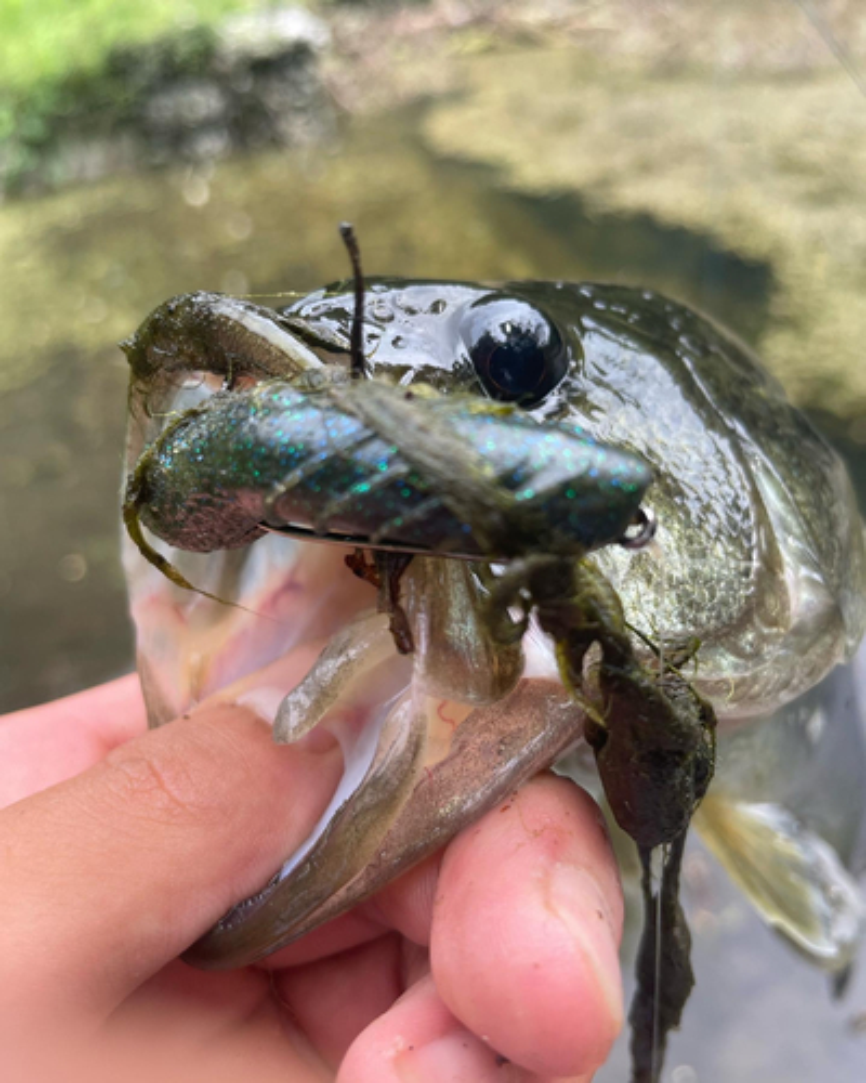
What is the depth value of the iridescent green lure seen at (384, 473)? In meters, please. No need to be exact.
0.16 meters

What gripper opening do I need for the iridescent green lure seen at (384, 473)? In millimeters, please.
18 millimeters

